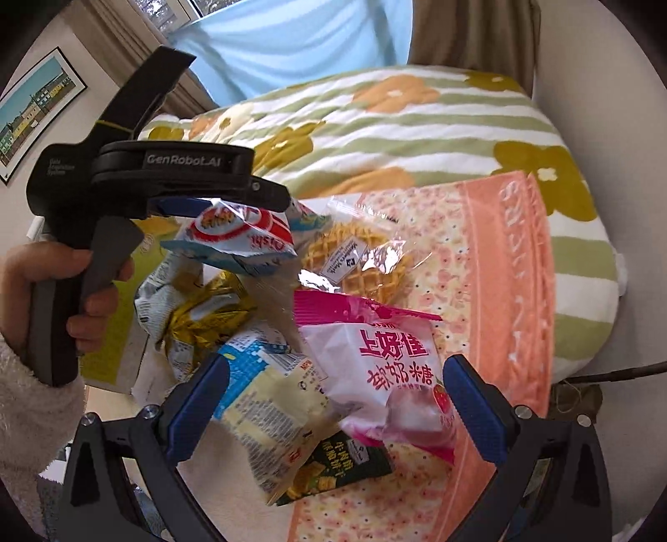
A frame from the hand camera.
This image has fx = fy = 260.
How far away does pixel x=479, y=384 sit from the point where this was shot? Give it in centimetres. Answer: 8.1cm
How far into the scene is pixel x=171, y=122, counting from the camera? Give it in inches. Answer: 38.6in
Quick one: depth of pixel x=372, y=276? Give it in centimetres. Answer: 18.4cm
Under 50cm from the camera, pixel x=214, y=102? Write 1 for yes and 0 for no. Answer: 0
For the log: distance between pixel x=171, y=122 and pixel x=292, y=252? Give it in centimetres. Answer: 146.9cm
